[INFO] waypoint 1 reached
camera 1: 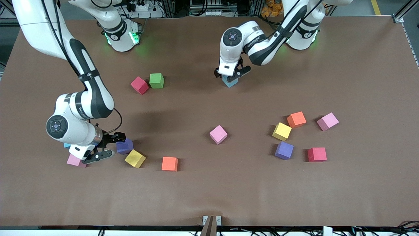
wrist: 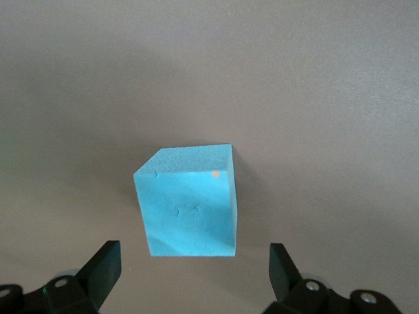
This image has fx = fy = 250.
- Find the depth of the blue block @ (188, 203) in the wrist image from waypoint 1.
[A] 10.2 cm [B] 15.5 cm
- B
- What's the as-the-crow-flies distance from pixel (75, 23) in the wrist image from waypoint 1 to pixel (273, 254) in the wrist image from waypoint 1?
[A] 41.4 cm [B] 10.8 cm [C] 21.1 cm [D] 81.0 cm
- C
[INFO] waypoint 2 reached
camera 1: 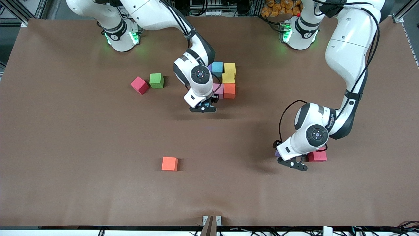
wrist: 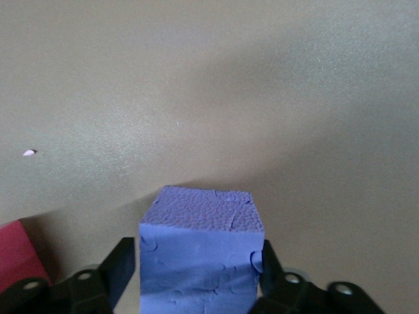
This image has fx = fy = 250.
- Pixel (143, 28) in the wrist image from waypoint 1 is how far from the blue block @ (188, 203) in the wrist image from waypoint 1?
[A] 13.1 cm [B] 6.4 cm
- A
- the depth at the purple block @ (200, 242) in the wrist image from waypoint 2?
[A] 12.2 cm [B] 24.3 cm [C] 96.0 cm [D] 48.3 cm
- A
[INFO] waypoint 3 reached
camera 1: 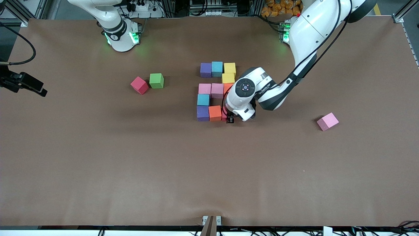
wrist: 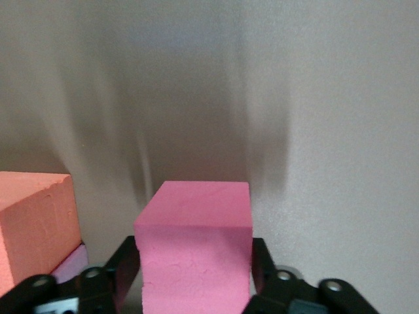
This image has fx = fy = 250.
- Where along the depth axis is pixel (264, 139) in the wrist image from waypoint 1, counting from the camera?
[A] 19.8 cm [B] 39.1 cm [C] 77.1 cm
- A
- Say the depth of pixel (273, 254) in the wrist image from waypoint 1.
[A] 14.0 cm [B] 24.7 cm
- A
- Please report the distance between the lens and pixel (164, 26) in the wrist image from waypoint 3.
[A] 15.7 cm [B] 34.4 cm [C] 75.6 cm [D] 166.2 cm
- A
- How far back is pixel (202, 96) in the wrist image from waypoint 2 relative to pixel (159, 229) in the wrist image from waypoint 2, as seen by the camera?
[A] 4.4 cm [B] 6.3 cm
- A
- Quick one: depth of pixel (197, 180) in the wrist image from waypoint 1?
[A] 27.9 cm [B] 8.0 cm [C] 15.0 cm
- C
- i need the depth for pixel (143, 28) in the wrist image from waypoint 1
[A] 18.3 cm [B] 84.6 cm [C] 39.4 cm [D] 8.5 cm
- A
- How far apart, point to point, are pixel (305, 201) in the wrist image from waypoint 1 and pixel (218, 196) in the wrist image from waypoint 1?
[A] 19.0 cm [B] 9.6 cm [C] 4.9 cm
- B
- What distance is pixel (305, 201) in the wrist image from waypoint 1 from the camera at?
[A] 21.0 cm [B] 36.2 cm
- A
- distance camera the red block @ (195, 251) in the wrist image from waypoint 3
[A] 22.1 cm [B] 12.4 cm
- B
